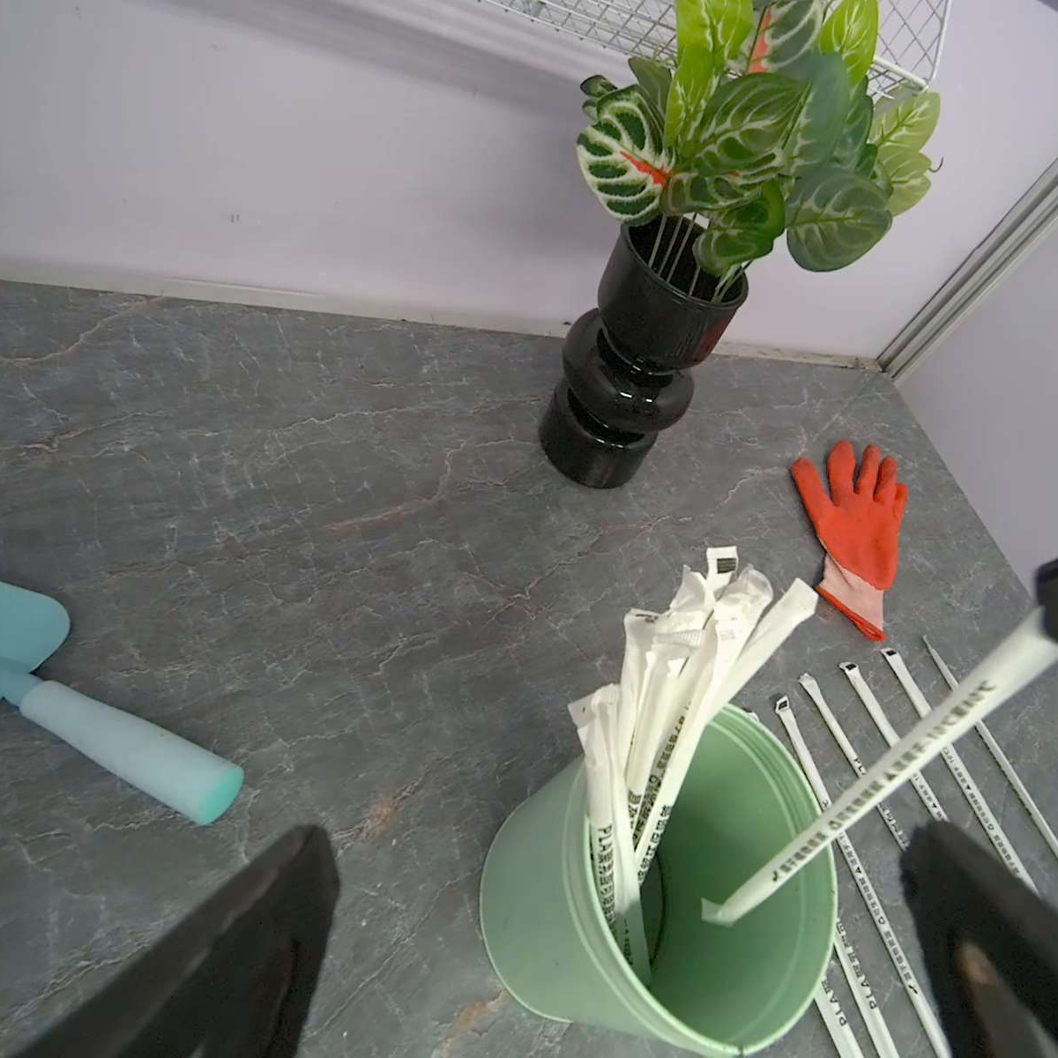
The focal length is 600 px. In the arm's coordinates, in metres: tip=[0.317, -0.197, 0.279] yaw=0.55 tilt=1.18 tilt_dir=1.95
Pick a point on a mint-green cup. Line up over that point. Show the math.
Mint-green cup: pixel (569, 953)
Where the gripper would land: (395, 970)
Offset right in the image ~ 0.043 m
Offset up in the image ~ -0.001 m
Image right, in the arm's axes = (cos(yaw), sin(yaw)) = (cos(0.55), sin(0.55)) = (0.853, 0.523)
Image up, in the arm's axes = (-sin(yaw), cos(yaw)) = (-0.523, 0.853)
Move = offset right * image right + offset up * image up = 0.043 * (0.853, 0.523) + (-0.001) * (-0.523, 0.853) = (0.037, 0.022) m
Goal = tip + move = (0.317, -0.197) + (0.037, 0.022) = (0.354, -0.175) m
Distance to move = sqrt(0.037**2 + 0.022**2) = 0.043 m
Lined up before moving (within 0.02 m)? 0.043 >= 0.02, so no
